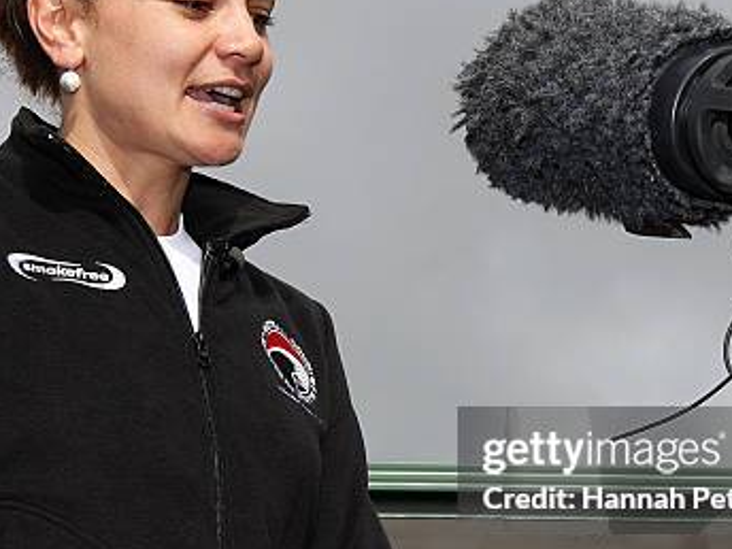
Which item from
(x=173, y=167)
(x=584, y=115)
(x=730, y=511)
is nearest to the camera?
(x=584, y=115)

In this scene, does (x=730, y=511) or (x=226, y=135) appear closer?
(x=226, y=135)

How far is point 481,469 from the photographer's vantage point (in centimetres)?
1225

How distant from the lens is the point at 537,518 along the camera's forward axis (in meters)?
12.0

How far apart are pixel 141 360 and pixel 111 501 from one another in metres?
0.22

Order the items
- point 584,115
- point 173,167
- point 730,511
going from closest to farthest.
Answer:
point 584,115, point 173,167, point 730,511

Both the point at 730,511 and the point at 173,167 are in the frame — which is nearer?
the point at 173,167

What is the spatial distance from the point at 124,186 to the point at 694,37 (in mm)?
938

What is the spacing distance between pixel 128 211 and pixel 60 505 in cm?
51

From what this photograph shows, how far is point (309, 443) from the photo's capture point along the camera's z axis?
8.74 ft

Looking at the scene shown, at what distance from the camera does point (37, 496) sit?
223 cm

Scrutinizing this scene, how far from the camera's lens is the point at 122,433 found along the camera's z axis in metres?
2.32

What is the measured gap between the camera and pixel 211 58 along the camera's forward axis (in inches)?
102

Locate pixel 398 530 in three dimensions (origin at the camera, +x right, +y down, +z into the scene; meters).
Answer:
(0.23, 1.77, 12.62)

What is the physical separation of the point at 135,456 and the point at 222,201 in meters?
0.65

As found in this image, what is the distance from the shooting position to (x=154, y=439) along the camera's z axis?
92.2 inches

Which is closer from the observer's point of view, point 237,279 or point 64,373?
point 64,373

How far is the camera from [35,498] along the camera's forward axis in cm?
223

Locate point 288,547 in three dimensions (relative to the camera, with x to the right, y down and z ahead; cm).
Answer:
(-11, 39, 260)

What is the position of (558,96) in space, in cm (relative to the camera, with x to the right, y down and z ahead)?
(24, -22, 229)

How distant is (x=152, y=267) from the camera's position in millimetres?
2552

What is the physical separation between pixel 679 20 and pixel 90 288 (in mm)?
854

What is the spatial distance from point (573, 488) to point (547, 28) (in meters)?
10.0
